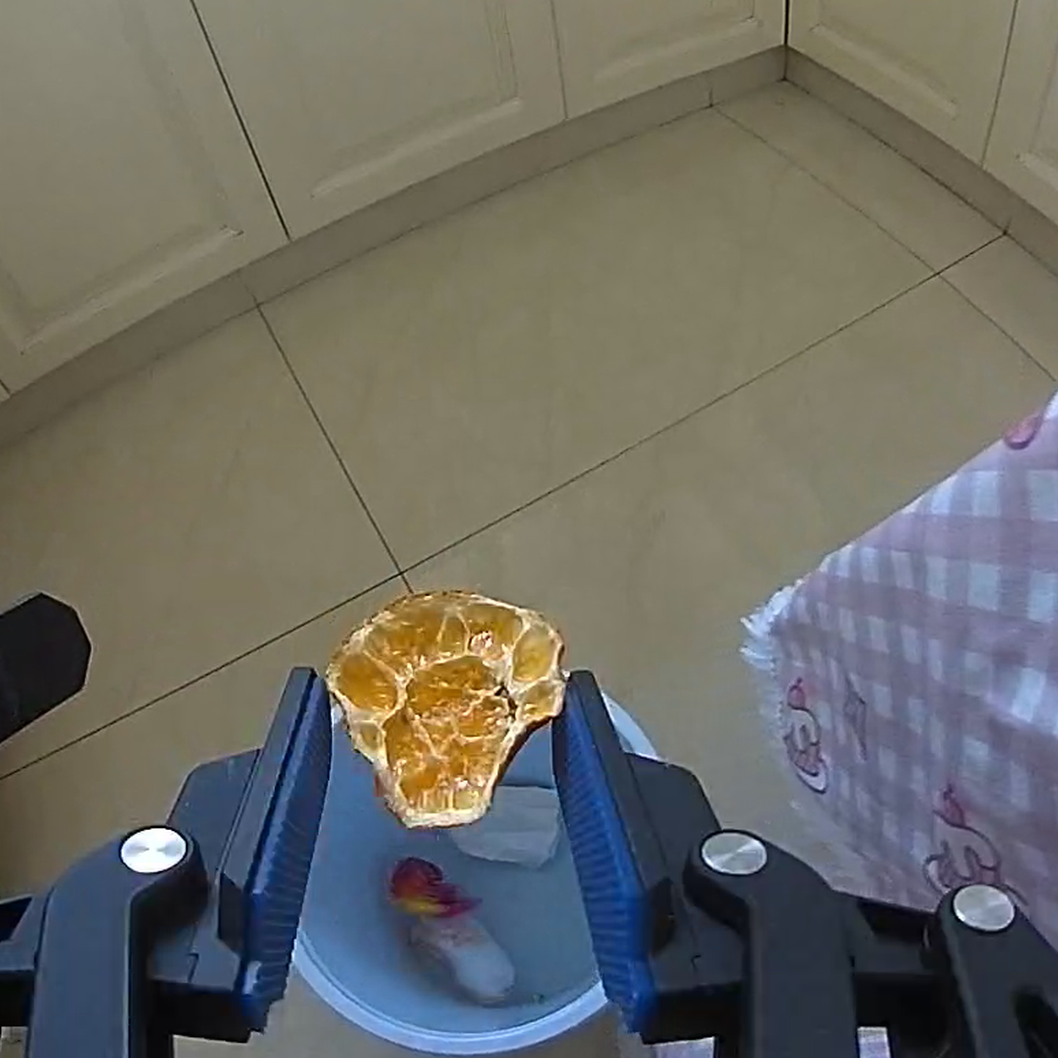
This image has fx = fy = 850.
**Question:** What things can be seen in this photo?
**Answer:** A dried citrus slice, a gripper with blue pads, a round container with some scraps in it, a pink and white checked cloth, a tiled floor and cream cabinets.

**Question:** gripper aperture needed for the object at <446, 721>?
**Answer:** 34 millimeters

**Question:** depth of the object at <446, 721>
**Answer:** 120 millimeters

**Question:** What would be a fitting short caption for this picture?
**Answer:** Gripper holding a dried orange slice

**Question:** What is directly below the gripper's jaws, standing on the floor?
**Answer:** A round bin

